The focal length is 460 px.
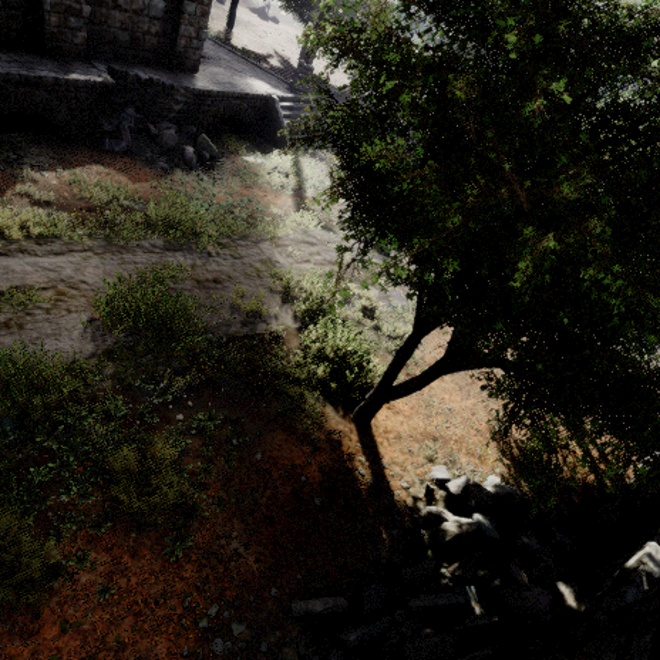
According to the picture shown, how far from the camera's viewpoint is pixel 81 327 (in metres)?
6.99

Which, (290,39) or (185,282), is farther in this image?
(290,39)

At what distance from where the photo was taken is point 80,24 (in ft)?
40.2

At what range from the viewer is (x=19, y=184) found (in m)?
9.52

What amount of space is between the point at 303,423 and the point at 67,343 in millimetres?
3993

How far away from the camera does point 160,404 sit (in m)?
6.69

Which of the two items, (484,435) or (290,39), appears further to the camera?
(290,39)

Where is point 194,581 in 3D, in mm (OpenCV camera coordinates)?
(-1568, 2910, 4978)

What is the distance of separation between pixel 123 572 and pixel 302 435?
11.4 ft

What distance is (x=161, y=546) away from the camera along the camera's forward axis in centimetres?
510

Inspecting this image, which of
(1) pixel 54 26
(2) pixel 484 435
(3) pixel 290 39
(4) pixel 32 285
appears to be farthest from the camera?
(3) pixel 290 39

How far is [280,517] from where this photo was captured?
6.15 meters

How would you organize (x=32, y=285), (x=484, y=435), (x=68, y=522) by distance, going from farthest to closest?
1. (x=484, y=435)
2. (x=32, y=285)
3. (x=68, y=522)

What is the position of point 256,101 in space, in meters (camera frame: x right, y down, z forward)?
(-2.88, -8.71, 17.75)

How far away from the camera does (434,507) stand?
7.31 meters

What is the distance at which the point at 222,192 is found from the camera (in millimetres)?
13588

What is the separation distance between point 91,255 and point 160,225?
2274 millimetres

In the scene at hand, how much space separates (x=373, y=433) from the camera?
8.34m

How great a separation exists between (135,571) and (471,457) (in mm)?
6506

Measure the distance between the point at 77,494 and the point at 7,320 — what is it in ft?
10.3

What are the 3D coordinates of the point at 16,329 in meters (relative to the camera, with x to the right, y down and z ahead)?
(-4.74, 0.00, 6.42)

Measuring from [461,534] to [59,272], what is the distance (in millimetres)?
8011

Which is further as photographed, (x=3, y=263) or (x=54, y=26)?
(x=54, y=26)
